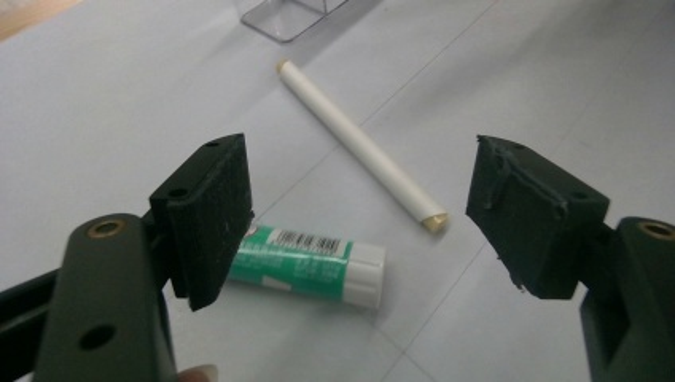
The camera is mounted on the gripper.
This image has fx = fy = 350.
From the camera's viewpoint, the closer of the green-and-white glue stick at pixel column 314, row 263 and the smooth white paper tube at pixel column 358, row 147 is the green-and-white glue stick.
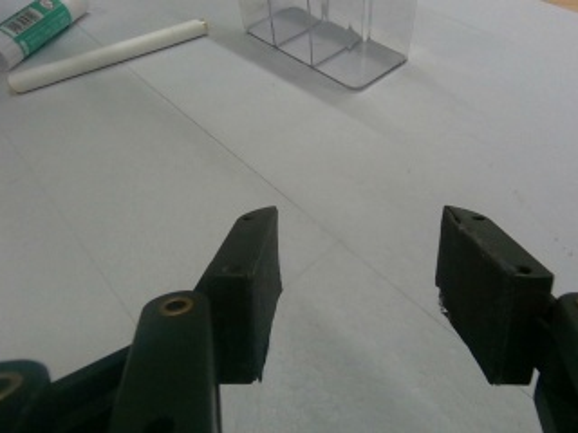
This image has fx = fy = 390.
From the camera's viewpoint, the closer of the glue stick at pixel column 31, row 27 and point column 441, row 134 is point column 441, row 134.
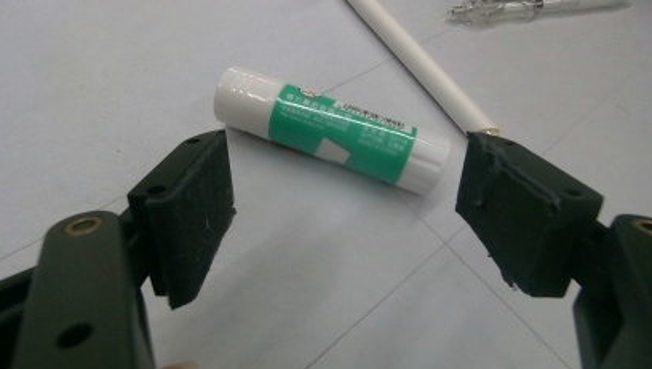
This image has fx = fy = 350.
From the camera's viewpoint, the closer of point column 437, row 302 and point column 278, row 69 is point column 437, row 302.
